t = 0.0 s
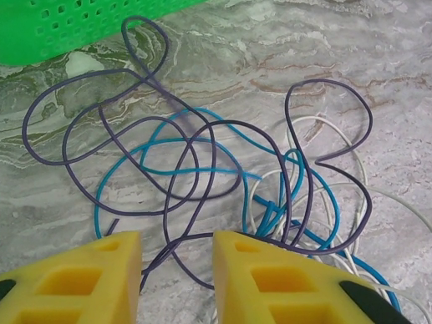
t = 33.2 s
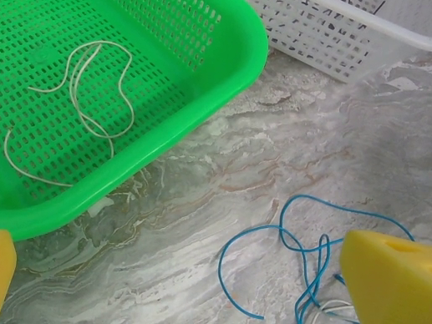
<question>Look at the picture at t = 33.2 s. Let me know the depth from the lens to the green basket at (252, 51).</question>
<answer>243mm</answer>
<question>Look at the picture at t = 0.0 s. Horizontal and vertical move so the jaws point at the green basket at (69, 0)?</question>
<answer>Left 45mm and up 60mm</answer>
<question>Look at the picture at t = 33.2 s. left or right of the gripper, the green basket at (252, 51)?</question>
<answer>Right</answer>
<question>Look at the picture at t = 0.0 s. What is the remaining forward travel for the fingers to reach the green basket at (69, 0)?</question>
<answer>74mm</answer>
